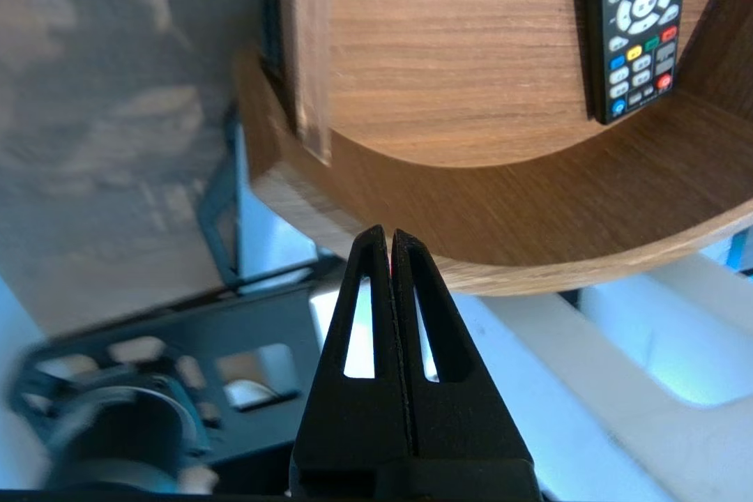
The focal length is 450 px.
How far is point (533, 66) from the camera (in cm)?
27.6
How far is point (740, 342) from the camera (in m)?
0.24
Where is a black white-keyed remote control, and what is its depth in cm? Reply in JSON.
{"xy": [634, 25], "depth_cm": 25.3}
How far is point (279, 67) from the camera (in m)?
0.21
